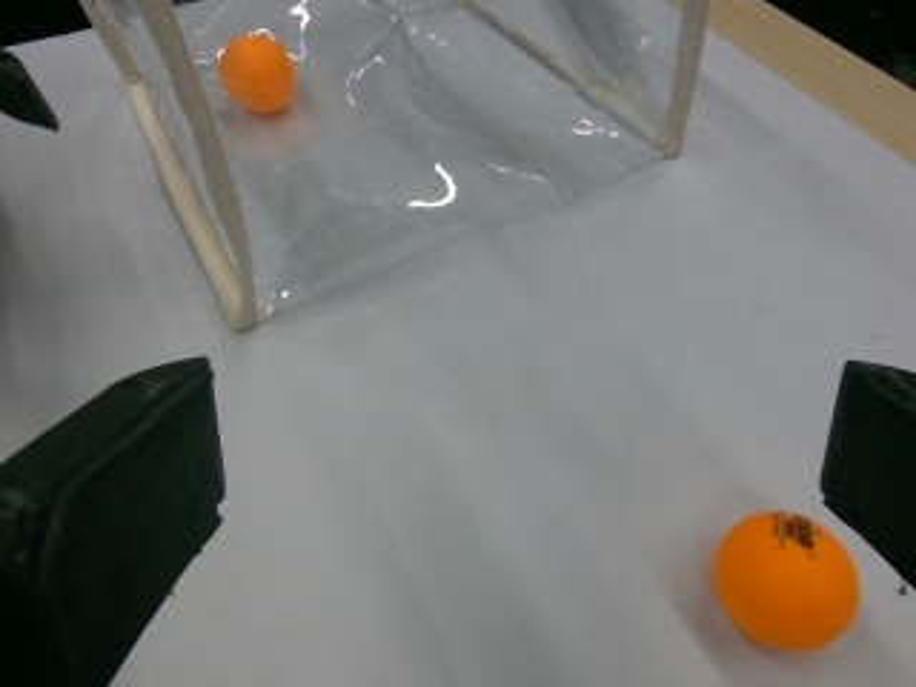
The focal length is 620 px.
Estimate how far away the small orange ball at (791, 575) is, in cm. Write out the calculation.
True span ≈ 3.9 cm
Opposite edges: (738, 629), (831, 536)
Apparent span = √((831 − 738)² + (629 − 536)²) = 132 px
Depth = focal length × true span / apparent span = 620 × 3.9 / 132 = 18.3 cm
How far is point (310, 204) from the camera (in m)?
0.307
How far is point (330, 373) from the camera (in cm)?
25.2
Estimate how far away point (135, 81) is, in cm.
35.9
